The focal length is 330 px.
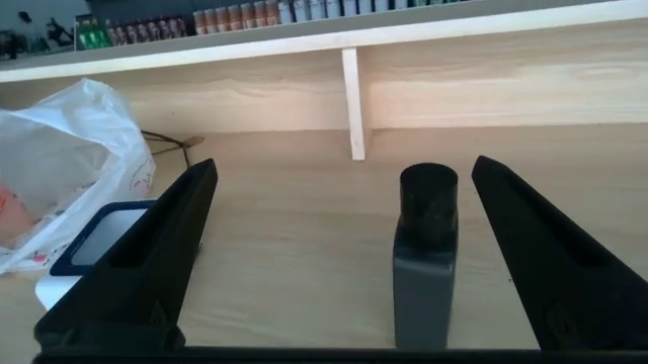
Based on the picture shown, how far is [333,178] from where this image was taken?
17.42 inches

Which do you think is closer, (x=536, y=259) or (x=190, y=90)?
(x=536, y=259)

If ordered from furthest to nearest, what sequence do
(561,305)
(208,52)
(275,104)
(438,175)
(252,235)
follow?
(275,104) → (208,52) → (252,235) → (438,175) → (561,305)

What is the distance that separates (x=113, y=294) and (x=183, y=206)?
0.030 metres

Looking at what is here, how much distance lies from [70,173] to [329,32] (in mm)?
501

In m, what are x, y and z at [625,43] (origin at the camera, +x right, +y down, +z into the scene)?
(0.350, -0.160, 0.383)

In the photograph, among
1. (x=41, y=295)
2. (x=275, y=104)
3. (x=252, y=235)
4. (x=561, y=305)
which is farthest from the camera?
(x=275, y=104)

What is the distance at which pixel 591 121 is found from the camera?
44.4 cm

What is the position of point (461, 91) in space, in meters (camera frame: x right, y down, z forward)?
(0.193, -0.127, 0.464)

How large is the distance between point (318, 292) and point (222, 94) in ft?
1.404

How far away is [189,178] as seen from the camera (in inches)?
4.06

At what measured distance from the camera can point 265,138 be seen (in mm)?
586

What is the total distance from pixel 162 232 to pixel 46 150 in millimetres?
624

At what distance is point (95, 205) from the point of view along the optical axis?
1.257 ft

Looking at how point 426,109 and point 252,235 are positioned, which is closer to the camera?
point 252,235

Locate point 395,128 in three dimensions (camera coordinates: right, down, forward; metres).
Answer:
(0.114, -0.084, 0.526)

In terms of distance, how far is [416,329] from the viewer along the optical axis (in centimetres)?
21.6

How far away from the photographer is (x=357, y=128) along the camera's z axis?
17.71 inches

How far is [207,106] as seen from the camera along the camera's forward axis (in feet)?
2.020

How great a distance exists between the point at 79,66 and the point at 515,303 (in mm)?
652

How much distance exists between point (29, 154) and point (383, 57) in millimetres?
581

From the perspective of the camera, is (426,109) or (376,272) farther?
(426,109)

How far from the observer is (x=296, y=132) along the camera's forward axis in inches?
22.77
